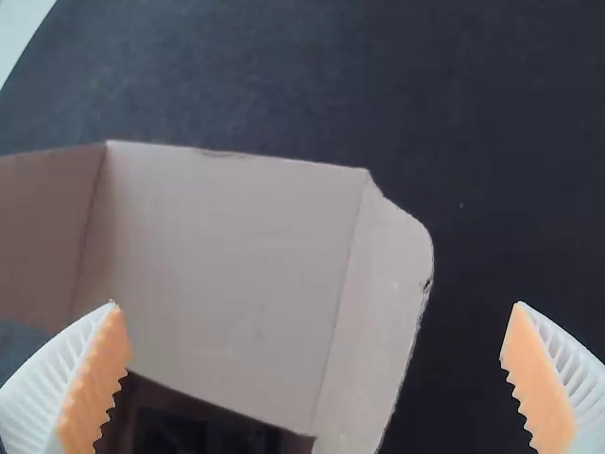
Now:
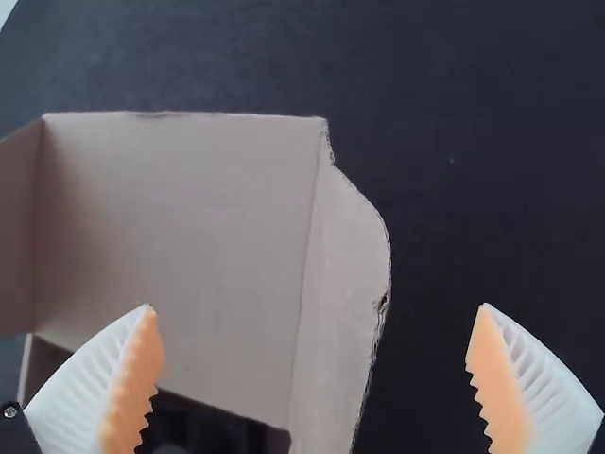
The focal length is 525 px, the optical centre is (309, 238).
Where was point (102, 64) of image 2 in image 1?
[136, 96]
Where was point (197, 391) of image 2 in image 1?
[228, 399]
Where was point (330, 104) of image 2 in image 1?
[352, 154]
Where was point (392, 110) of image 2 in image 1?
[409, 163]
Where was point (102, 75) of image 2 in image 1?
[136, 106]
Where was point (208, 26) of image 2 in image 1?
[241, 70]
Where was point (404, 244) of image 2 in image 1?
hidden
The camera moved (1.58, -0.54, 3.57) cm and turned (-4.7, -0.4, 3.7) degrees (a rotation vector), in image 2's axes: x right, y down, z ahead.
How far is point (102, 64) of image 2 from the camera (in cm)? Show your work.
Same point in image 1: (136, 96)
Lens distortion: too large to triangulate
Estimated depth ≈ 43.1 cm
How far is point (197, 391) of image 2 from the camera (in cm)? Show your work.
Same point in image 1: (228, 399)
Lens distortion: too large to triangulate
Estimated depth ≈ 21.8 cm
